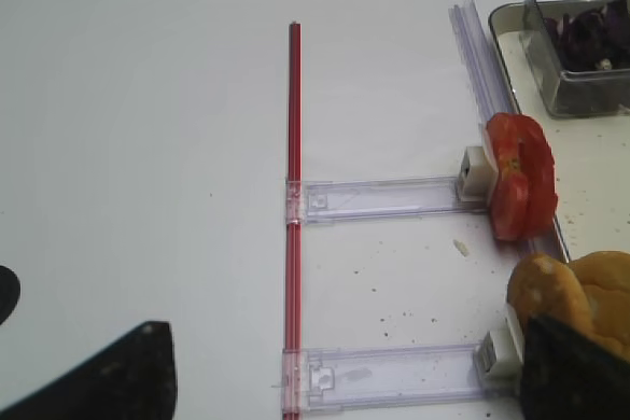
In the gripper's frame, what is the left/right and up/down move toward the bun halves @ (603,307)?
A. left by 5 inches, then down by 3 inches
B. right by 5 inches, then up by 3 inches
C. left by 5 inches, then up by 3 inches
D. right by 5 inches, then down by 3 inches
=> D.
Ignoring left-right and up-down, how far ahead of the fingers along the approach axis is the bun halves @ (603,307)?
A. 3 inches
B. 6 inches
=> B.
